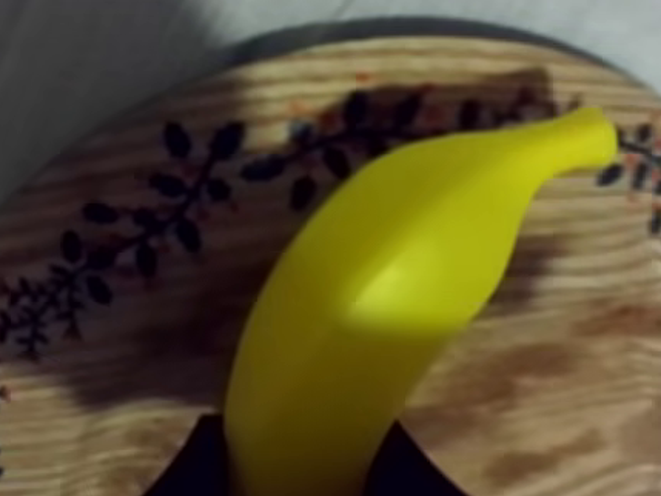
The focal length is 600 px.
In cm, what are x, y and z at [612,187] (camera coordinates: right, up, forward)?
(7.3, 1.6, 14.1)

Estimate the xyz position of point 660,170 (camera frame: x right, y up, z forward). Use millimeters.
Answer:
(88, 21, 141)

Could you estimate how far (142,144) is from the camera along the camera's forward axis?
0.387 feet

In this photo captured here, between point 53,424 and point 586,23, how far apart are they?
17.5 cm

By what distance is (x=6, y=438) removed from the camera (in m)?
0.14

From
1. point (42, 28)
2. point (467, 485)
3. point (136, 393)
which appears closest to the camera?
point (42, 28)

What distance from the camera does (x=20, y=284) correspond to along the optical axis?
0.13m

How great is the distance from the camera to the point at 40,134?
0.12 metres

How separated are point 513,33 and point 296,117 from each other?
2.29 inches

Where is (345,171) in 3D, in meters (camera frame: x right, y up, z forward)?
(0.003, 0.016, 0.129)

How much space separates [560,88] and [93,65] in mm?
106

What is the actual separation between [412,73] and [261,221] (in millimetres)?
46

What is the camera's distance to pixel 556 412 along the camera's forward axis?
0.17m

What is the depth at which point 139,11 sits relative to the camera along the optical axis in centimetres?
11.9

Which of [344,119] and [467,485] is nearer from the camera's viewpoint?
[344,119]

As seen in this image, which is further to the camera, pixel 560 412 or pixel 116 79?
pixel 560 412

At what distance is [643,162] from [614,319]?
0.160 ft

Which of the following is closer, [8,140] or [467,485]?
[8,140]

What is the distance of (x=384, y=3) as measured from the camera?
0.12 meters

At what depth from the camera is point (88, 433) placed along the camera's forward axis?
0.15 m

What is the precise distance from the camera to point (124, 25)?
0.12m

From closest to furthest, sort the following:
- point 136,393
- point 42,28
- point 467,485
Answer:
1. point 42,28
2. point 136,393
3. point 467,485

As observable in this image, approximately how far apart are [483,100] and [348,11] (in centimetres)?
3.5
